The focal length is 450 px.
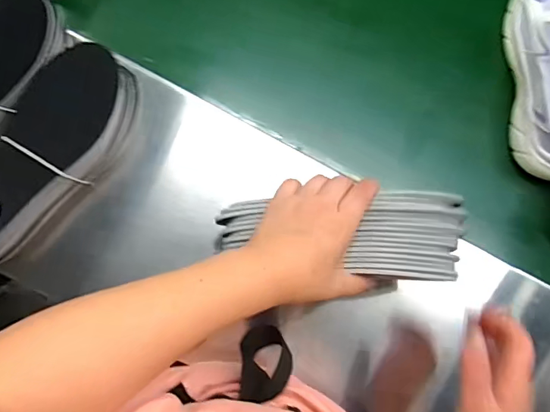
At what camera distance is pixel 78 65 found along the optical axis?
0.414 meters

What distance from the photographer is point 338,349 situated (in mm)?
568

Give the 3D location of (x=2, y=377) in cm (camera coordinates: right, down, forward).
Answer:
(-13.1, 8.3, 22.5)

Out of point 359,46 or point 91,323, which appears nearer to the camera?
point 91,323

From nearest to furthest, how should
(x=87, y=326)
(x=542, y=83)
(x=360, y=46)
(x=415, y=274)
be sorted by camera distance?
(x=87, y=326) < (x=415, y=274) < (x=542, y=83) < (x=360, y=46)

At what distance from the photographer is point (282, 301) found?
32.0cm

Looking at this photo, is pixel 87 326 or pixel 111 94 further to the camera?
pixel 111 94

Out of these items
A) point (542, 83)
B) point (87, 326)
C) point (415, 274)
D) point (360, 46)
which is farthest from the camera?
point (360, 46)

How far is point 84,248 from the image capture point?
0.528 meters

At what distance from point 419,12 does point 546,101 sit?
0.551ft

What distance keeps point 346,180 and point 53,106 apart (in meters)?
0.262

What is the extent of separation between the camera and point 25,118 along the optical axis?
0.413 metres

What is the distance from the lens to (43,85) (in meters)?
0.416

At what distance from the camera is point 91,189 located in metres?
0.469

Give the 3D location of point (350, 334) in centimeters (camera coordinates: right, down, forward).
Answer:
(9.7, 16.5, 57.2)

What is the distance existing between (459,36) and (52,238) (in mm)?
491

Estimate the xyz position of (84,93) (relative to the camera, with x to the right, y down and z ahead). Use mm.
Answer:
(-166, -99, 413)

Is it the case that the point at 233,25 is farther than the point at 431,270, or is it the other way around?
the point at 233,25

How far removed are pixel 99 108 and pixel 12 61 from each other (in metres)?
0.087

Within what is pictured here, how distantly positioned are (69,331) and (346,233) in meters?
0.192

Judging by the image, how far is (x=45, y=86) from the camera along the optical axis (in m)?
0.415

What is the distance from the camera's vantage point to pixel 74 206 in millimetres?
466

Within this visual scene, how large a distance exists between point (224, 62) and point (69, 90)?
7.87 inches
